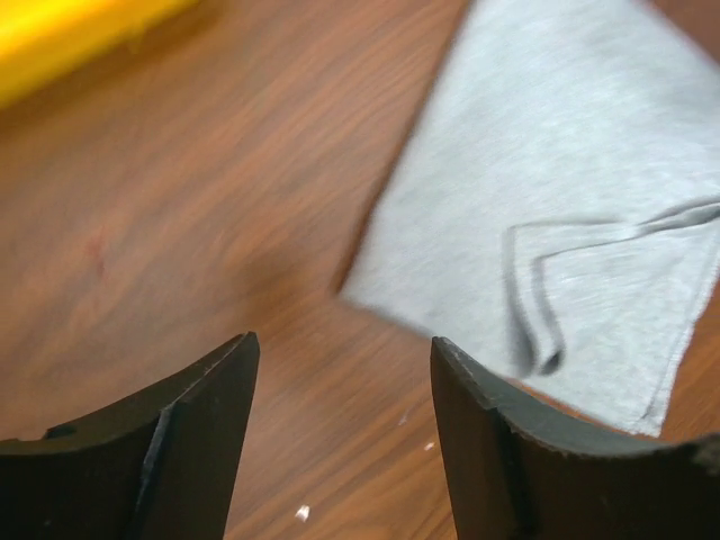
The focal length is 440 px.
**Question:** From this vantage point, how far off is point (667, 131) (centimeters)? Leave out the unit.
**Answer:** 30.6

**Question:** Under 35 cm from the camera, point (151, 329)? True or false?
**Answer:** true

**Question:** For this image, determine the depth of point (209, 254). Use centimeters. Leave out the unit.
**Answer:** 24.4

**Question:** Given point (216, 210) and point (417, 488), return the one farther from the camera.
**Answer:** point (417, 488)

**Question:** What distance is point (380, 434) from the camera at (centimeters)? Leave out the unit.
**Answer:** 27.6

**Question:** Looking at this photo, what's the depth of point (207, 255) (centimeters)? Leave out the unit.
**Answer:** 24.4

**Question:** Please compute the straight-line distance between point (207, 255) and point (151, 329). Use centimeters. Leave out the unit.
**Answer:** 5.0

